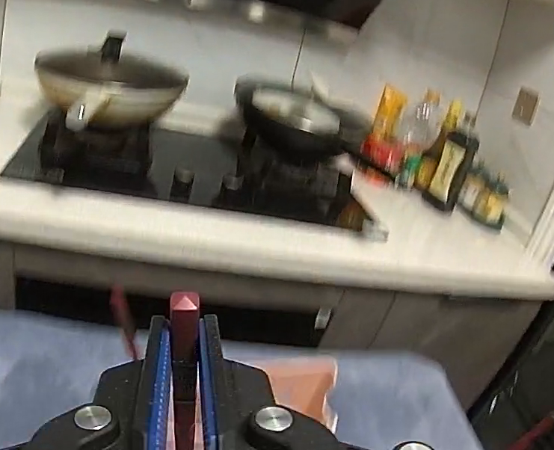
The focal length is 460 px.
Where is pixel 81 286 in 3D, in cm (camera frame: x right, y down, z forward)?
(-33.0, 10.8, 72.9)

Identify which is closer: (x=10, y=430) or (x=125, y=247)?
(x=10, y=430)

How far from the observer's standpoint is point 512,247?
1.16m

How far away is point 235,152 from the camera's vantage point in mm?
1134

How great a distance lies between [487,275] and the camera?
3.099 ft

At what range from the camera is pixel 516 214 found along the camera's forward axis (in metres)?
1.22

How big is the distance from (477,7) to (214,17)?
83.2cm

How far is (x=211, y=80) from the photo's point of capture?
1178mm

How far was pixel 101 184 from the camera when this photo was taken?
77.6cm

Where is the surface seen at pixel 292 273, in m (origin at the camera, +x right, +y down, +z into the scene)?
(0.028, 0.082, 0.792)

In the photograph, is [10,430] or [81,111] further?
[81,111]

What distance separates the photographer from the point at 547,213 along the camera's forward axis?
1.09 metres

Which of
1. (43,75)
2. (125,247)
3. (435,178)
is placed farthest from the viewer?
(435,178)

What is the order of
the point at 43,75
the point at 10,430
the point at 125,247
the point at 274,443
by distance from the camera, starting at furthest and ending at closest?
the point at 43,75 → the point at 125,247 → the point at 10,430 → the point at 274,443

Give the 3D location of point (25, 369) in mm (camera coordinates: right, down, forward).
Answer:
(-284, 173, 456)

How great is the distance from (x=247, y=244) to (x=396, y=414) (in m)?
0.36

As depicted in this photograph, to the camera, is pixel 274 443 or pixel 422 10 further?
pixel 422 10

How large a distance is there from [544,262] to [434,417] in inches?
28.28

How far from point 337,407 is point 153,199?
1.551 feet

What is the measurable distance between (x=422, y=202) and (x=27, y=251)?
0.99 m

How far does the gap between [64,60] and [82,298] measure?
0.47 meters

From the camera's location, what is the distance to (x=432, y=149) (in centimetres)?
123.2

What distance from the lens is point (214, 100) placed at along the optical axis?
3.960 ft
